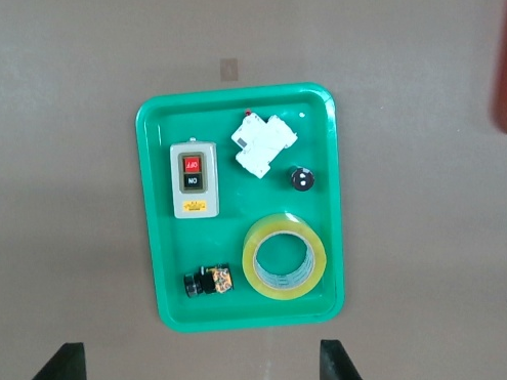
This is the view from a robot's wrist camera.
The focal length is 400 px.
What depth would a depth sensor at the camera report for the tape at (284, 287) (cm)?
53.7 centimetres
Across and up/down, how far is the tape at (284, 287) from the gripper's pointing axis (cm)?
8.4 centimetres to the right, 9.0 centimetres down
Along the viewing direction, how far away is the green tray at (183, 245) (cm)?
57.2 centimetres
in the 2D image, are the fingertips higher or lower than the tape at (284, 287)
lower
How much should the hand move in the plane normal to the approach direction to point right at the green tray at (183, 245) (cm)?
5.6 centimetres to the left, 4.0 centimetres down
